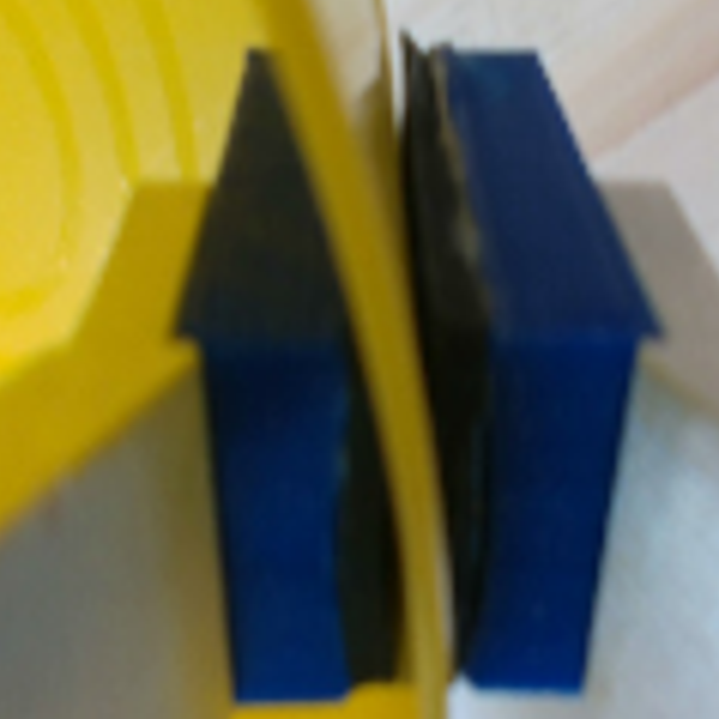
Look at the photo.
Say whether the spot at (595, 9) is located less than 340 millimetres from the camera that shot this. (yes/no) Yes.
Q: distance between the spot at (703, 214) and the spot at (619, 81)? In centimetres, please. Around 5.9 centimetres.
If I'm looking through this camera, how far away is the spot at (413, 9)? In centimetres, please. Around 24.9 centimetres.
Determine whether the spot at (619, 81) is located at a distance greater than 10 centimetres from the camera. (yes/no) Yes.
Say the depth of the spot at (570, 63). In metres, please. Around 0.260 metres.
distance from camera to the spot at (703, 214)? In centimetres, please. Around 29.1 centimetres.
